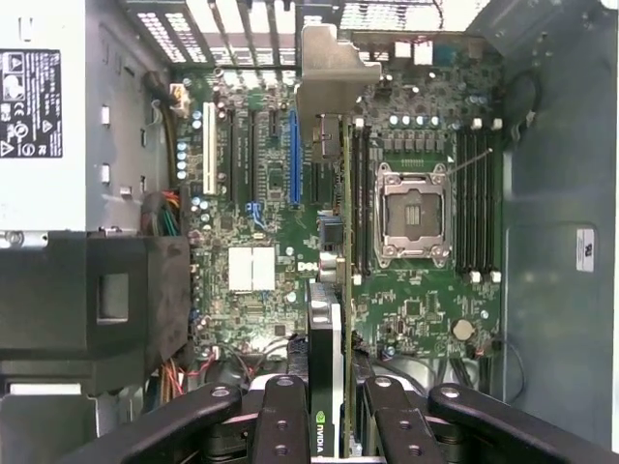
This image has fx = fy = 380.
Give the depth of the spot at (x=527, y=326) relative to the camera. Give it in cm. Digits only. 33.7
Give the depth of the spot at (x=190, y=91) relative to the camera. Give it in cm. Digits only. 36.8
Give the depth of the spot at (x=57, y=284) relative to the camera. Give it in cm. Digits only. 22.2
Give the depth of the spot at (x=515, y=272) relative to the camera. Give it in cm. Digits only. 35.8
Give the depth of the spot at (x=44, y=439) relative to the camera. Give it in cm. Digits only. 25.0
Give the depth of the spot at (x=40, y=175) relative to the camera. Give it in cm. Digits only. 22.4
